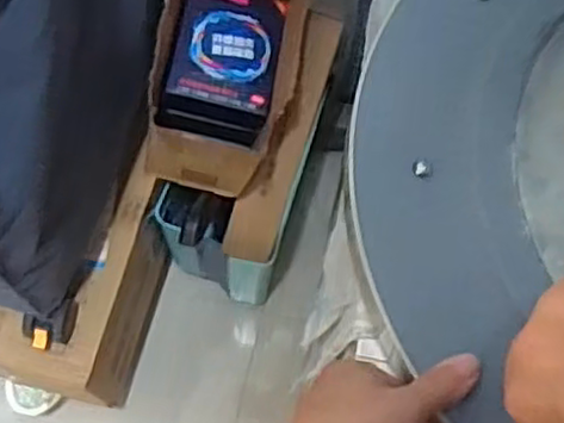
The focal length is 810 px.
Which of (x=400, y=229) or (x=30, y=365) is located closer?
(x=400, y=229)

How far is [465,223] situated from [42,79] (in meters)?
0.32

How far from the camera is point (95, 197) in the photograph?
0.88 meters

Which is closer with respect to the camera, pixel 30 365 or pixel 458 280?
pixel 458 280

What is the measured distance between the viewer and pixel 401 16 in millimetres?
506

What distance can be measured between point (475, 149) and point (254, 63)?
503 mm

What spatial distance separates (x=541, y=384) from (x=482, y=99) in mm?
235

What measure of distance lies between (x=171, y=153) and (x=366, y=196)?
545 mm

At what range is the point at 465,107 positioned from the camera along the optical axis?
19.25 inches

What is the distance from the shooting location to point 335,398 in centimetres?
39.3

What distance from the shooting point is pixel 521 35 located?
1.659 ft

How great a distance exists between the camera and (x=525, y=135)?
0.50m

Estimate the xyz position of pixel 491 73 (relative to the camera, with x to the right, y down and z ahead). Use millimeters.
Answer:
(127, -84, 495)

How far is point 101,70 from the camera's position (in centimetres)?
78.6

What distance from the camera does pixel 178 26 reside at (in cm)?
93.5

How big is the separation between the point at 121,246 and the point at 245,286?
8.42 inches

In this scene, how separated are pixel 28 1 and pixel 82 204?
1.103 feet

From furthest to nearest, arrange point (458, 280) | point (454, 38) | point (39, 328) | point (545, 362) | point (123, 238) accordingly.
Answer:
1. point (123, 238)
2. point (39, 328)
3. point (454, 38)
4. point (458, 280)
5. point (545, 362)

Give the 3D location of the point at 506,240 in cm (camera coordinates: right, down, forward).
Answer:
(12.7, 1.6, 46.4)

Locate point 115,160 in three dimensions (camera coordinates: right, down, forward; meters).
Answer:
(-0.188, -0.058, 0.901)

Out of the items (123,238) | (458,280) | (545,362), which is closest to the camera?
(545,362)

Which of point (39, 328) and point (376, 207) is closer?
point (376, 207)

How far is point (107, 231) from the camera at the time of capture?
100.3cm
